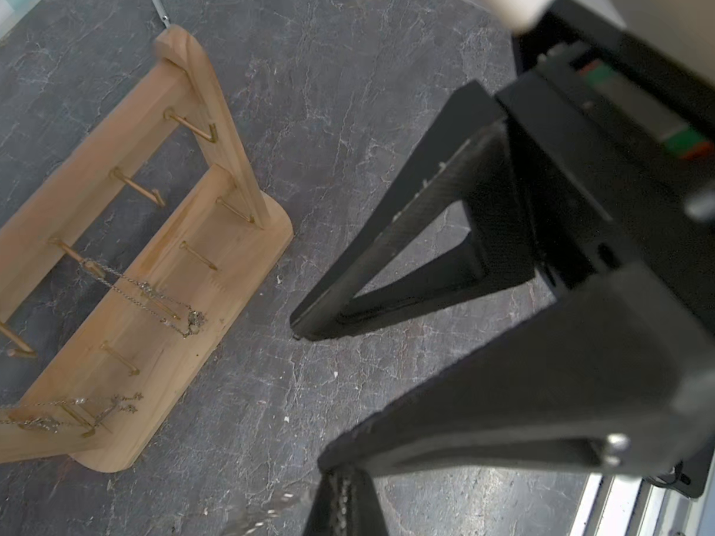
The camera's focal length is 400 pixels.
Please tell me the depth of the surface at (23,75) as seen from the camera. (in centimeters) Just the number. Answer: 41.2
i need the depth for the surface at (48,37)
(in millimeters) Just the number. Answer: 429
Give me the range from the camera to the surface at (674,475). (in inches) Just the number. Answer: 12.8
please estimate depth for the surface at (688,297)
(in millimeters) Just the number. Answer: 66
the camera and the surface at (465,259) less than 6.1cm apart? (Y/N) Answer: N
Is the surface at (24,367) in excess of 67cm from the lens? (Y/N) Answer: N
